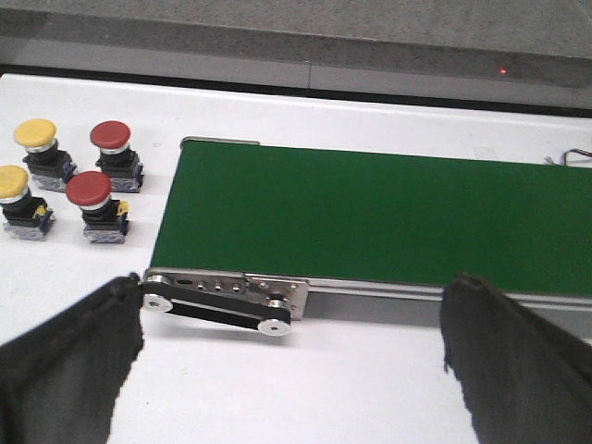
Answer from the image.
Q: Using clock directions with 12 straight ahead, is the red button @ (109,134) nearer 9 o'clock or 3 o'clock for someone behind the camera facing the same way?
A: 9 o'clock.
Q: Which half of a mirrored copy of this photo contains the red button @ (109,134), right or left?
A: Right.
